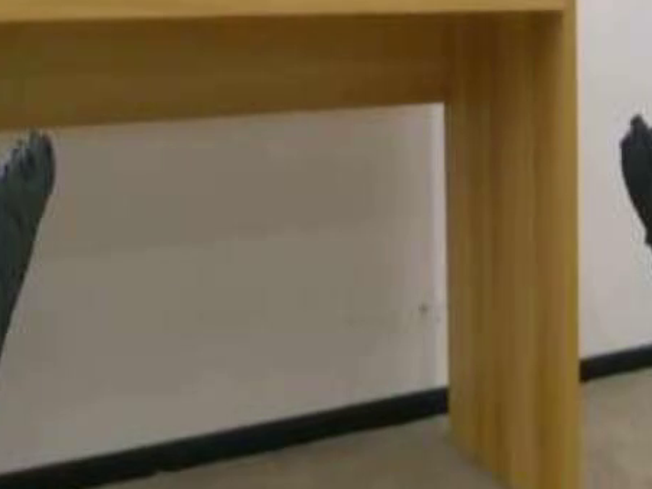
What's the straight distance from the spot at 94,71 over to the spot at 569,423 in feet?
It's about 3.1ft.
What's the straight distance from the spot at 362,116 over to the spot at 420,248 in feet?
It's about 0.9ft.
What's the straight distance from the spot at 179,432 over to the spot at 416,445 in feet?
It's about 1.6ft.
what depth is the spot at 420,248 at
Give it in feet.
Depth: 5.4ft.
